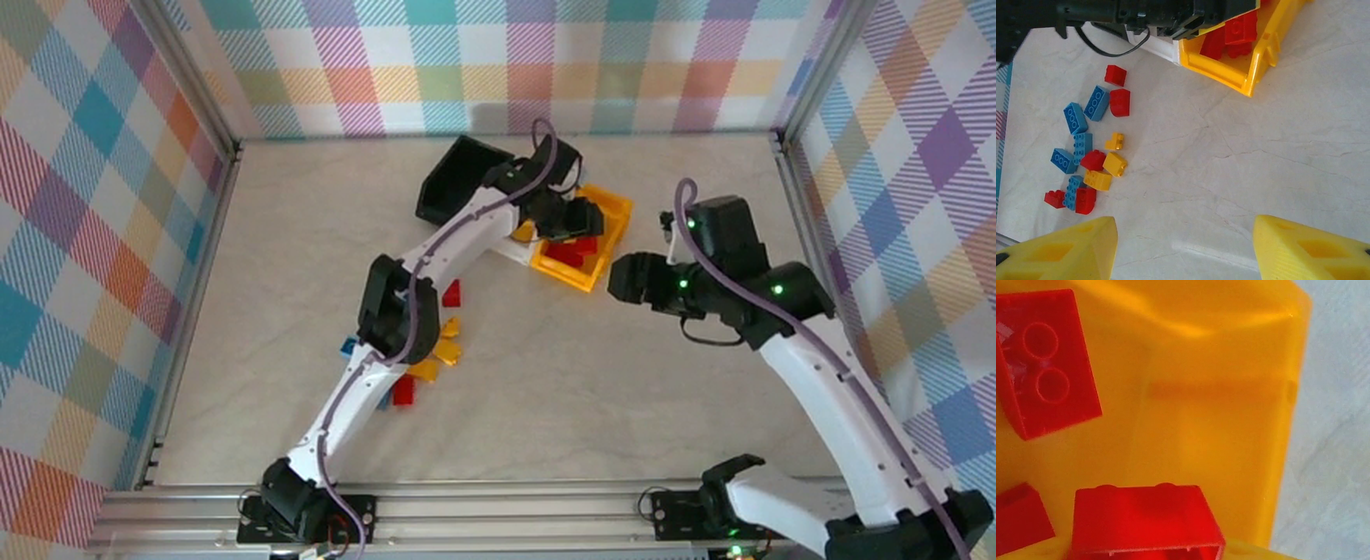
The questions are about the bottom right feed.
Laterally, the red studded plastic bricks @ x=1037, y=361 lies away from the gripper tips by 4 centimeters to the left.
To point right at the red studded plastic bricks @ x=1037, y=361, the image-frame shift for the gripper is up.
